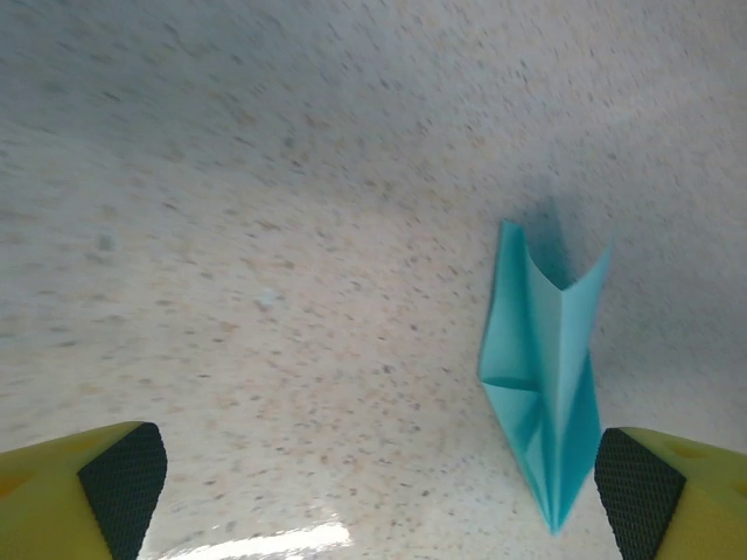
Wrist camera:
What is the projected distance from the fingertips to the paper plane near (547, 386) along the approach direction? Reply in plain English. The along-axis distance from the fingertips to the paper plane near (547, 386) works out to 0.140 meters.
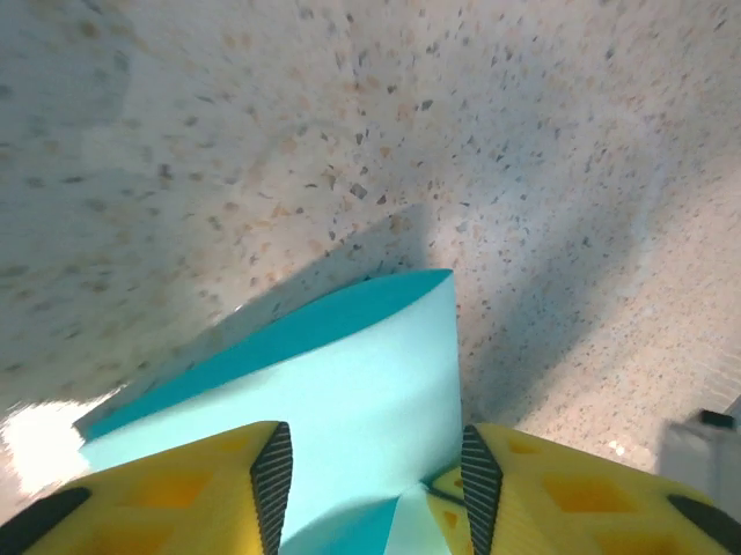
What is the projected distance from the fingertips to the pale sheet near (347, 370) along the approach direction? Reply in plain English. The along-axis distance from the fingertips to the pale sheet near (347, 370) works out to 0.026 meters.
